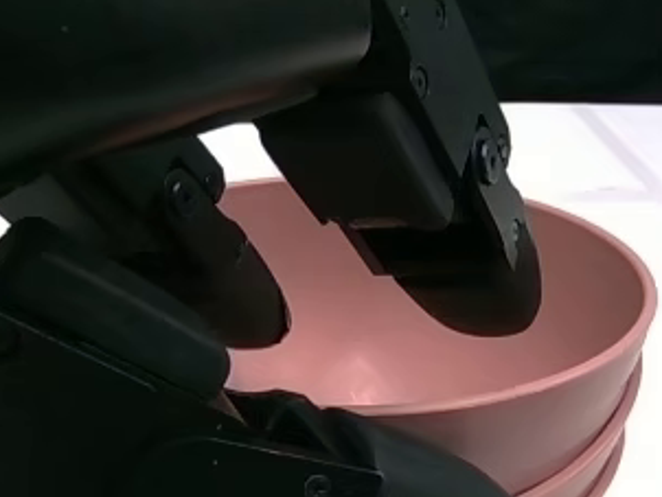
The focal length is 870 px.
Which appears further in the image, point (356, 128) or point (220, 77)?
point (356, 128)

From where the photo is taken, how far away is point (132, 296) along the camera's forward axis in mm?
86

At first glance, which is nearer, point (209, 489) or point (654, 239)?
point (209, 489)

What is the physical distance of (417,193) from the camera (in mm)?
120

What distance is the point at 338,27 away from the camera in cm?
8.7

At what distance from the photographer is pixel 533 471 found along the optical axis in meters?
0.145

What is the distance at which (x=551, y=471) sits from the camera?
0.489ft

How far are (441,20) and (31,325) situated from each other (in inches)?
2.70

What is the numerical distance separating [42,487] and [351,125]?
5.8cm

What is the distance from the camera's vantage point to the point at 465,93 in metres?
0.125

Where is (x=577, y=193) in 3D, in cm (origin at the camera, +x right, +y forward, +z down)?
(11.8, 41.0, -2.6)

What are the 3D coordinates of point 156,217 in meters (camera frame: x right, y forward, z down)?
(-0.026, 0.133, -0.004)

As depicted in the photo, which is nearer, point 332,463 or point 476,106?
point 332,463

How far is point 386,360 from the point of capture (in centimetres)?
23.3

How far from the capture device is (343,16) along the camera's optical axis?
8.7 centimetres

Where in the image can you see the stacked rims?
(584, 419)

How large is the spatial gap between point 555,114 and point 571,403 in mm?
393

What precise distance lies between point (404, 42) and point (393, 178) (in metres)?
0.019
